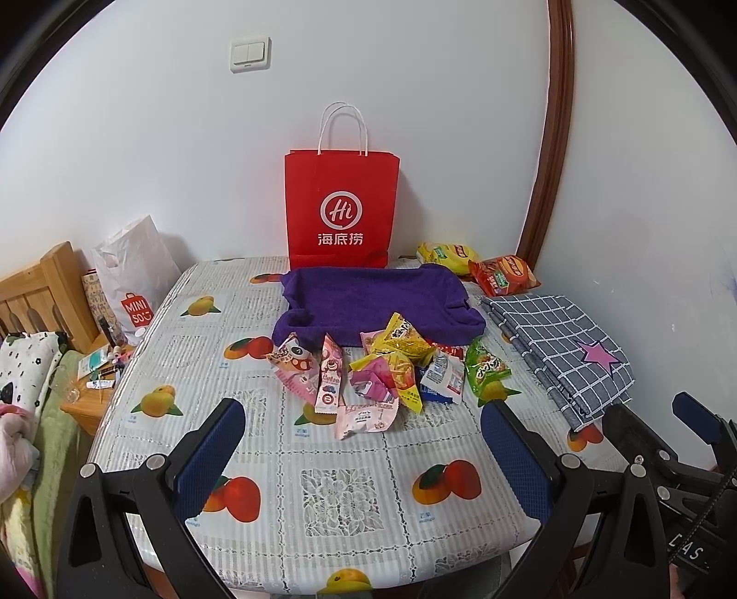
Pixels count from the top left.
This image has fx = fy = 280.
What's the spatial distance between the white Miniso bag near column 134, row 281 and the empty purple fabric tray near column 373, row 304? Round it.
Answer: 0.56 meters
In the actual world, pixel column 480, row 371 is how far from the folded grey checked cloth near column 562, row 350? Round it.
Answer: 0.20 meters
Give me the range from the camera to the empty purple fabric tray near column 373, row 304. Round it.
Answer: 0.54 meters
What's the 3D distance the red paper bag near column 341, row 208 to the green packet near column 486, row 369? Round it.
Answer: 0.40 meters
